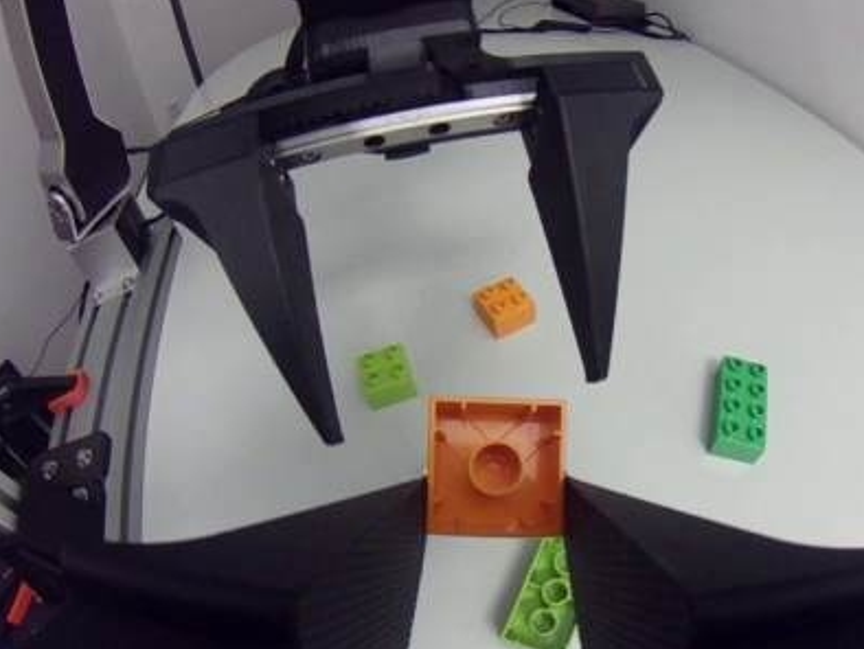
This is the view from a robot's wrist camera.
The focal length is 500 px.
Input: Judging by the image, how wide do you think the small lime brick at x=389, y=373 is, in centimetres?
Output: 3.2 centimetres
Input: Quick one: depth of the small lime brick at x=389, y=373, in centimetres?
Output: 30.1 centimetres
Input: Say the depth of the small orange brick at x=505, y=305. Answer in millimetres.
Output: 327 millimetres
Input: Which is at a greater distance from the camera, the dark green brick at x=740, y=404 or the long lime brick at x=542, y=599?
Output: the dark green brick
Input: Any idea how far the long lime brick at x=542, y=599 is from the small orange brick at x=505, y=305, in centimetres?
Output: 18.7 centimetres
